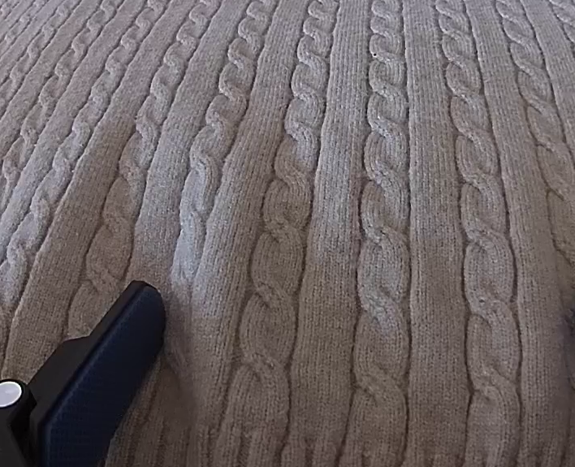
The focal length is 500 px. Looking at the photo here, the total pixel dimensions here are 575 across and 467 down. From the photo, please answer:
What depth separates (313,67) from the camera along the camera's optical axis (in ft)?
0.539

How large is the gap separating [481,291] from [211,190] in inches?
2.92

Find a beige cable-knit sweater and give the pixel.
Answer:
(343, 119)

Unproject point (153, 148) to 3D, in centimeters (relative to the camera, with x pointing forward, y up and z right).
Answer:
(14.9, 2.5, -4.2)

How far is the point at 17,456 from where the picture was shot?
0.198 ft

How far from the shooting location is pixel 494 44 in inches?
6.39

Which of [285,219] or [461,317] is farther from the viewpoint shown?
[285,219]

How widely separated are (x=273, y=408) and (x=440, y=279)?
4.7 centimetres

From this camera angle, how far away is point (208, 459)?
9.6 centimetres

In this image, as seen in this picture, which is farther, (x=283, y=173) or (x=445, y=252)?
(x=283, y=173)

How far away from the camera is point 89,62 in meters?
0.186

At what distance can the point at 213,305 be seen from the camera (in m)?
0.115

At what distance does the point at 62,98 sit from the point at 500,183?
15.7 centimetres

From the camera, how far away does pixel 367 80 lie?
156 millimetres

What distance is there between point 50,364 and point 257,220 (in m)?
0.064

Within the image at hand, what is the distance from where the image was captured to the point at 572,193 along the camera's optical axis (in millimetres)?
119

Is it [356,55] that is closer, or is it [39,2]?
[356,55]

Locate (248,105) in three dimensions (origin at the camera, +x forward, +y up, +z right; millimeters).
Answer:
(156, 40, -13)
